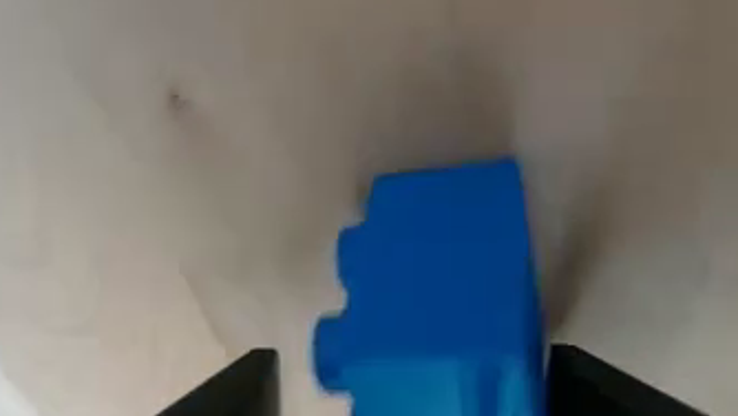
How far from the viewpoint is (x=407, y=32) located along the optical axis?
0.270ft

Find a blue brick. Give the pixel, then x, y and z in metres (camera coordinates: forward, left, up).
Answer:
[438,401], at (0.077, -0.008, -0.021)

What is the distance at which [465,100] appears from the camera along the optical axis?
0.086 meters

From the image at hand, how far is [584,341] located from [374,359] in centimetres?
4.6

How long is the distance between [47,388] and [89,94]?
72 millimetres

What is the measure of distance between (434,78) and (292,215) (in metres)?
0.029

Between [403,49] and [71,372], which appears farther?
[71,372]

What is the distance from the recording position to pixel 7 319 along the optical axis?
0.126 m

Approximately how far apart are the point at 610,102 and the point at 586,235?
2.0 centimetres

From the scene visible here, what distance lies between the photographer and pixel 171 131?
9.5cm

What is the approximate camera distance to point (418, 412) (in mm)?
79

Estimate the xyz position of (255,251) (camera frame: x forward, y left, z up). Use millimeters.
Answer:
(107, 17, -7)

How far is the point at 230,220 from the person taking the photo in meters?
0.104

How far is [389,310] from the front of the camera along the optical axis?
3.12 inches

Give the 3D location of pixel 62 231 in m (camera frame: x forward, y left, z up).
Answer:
(0.110, 0.047, -0.004)

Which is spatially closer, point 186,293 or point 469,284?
point 469,284

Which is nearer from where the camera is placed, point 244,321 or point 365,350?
point 365,350

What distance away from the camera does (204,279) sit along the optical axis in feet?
0.368
